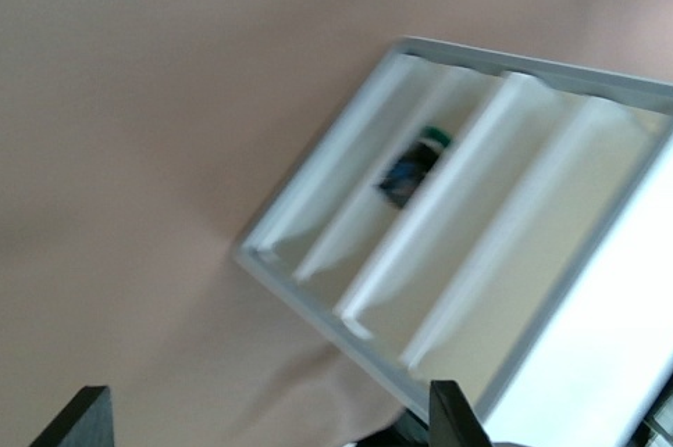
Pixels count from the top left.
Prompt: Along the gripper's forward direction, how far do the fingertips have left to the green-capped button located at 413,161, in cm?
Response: 32.9 cm or so.

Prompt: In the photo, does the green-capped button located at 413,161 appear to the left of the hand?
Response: No.

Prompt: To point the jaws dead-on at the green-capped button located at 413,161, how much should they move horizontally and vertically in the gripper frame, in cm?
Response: Go 10.5 cm right and 6.1 cm up.

